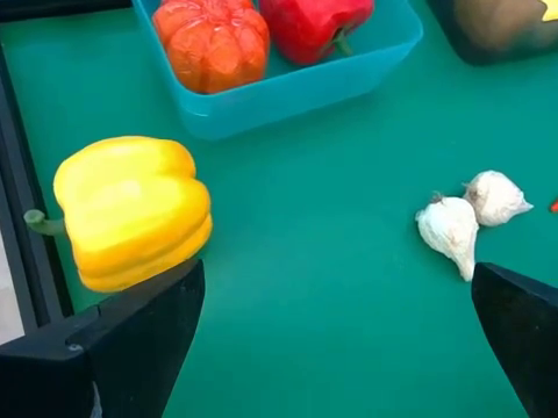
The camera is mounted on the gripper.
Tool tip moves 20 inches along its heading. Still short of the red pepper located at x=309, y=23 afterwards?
No.
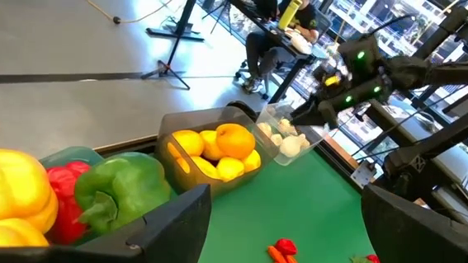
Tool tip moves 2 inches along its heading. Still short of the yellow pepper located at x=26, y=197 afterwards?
Yes.
